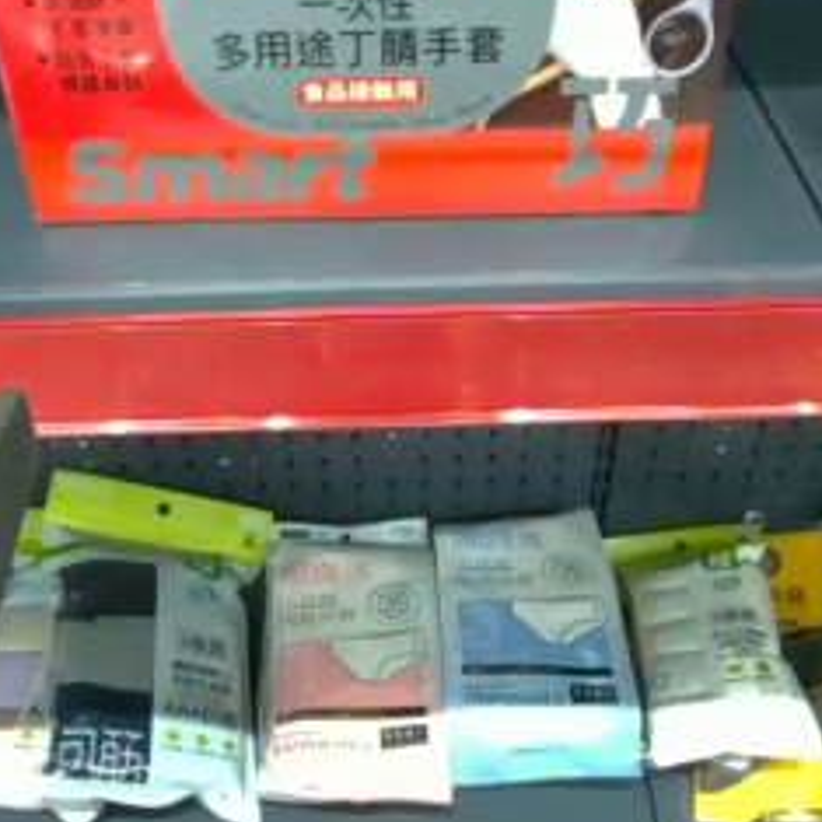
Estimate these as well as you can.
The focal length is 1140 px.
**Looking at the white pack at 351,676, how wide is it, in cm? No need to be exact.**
Approx. 11 centimeters.

